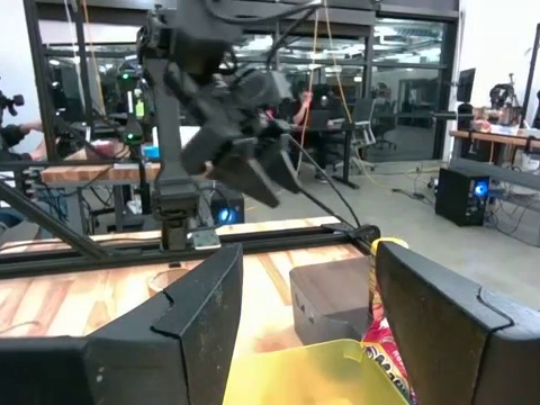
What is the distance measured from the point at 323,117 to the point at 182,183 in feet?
14.45

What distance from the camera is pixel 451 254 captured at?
9.382ft

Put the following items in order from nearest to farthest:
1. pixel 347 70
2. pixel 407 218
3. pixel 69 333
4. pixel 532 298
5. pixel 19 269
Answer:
1. pixel 69 333
2. pixel 19 269
3. pixel 532 298
4. pixel 407 218
5. pixel 347 70

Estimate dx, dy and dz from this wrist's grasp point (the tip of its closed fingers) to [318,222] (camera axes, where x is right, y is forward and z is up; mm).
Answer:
(107, 796, -30)

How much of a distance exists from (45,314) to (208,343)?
591 mm

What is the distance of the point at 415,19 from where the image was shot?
194.68 inches

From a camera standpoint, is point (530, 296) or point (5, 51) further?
point (5, 51)

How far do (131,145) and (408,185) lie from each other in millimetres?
4039

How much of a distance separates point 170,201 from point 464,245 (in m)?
3.01

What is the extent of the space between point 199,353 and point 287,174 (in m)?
0.41

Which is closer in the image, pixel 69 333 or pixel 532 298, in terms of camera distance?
pixel 69 333

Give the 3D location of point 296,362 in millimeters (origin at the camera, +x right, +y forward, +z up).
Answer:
(27, 365, -160)

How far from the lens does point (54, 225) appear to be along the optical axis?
66.8 centimetres

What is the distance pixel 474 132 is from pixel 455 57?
223.6cm

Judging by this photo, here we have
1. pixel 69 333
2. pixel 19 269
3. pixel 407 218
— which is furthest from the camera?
pixel 407 218

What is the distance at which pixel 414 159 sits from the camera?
214.90 inches

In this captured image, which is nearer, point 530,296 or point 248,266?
point 248,266

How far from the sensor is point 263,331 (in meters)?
0.50

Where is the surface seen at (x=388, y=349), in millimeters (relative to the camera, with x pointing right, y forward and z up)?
(109, 330, -134)

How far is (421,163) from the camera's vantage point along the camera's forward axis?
545.6cm

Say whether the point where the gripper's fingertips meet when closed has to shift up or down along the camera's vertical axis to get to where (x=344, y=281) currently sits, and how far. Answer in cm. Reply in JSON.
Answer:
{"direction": "down", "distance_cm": 9.4}

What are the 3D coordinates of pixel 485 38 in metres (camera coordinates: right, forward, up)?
(2.608, 4.292, 1.981)

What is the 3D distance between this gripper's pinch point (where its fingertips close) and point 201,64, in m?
0.33

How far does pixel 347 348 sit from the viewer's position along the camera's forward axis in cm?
37.1

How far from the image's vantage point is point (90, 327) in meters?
0.52

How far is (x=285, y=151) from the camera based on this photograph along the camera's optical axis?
0.47m

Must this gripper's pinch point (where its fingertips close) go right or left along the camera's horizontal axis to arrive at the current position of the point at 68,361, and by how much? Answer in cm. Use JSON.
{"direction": "left", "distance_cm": 3.3}
